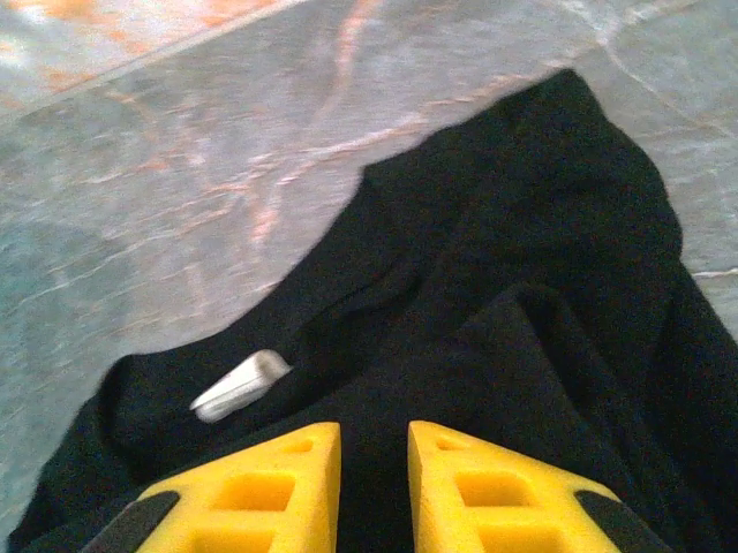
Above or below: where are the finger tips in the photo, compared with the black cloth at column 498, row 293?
below
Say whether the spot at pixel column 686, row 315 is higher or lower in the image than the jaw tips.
higher
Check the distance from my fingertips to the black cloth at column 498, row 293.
approx. 0.047 meters
